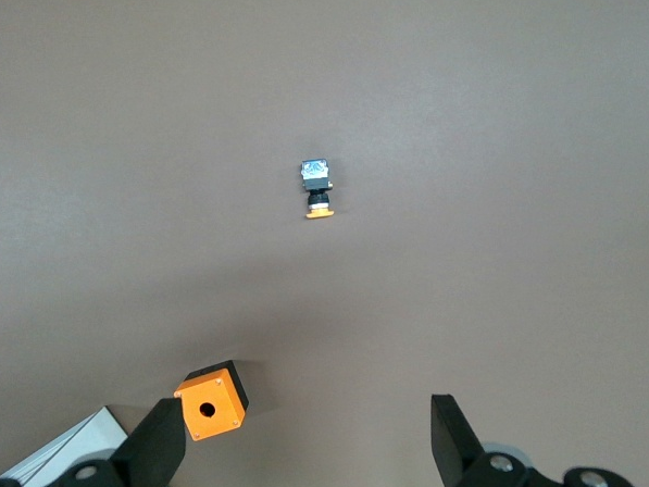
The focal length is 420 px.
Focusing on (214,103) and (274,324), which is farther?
(274,324)

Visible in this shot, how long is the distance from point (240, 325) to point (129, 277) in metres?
0.175

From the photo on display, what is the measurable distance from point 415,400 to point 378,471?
0.132m

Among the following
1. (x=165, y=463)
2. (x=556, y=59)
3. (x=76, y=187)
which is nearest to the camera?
(x=165, y=463)

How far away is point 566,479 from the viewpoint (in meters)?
0.093

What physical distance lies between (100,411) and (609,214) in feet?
2.630

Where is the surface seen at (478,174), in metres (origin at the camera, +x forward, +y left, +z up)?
(0.586, -0.217, 0.097)

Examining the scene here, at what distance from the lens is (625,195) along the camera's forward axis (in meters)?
0.584

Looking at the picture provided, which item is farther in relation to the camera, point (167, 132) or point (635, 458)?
point (635, 458)

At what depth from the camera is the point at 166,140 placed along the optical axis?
1.939 feet

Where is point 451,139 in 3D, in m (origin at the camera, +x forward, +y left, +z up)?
(0.580, -0.177, 0.144)

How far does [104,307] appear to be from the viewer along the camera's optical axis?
62.5 cm

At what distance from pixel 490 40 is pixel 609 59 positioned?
0.539 ft

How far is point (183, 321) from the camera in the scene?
62.5 centimetres

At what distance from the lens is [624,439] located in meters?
0.633

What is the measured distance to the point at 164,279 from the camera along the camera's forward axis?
0.618m

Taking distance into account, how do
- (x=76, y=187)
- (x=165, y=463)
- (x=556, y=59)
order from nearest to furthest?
(x=165, y=463) → (x=556, y=59) → (x=76, y=187)

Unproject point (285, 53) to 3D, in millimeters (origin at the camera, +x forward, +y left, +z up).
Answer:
(571, 52, 256)

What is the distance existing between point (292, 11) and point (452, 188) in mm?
323

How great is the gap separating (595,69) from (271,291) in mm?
545

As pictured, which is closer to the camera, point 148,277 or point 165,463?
point 165,463

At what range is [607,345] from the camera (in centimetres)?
61.4

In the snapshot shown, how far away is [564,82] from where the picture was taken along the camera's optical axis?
56.6 cm
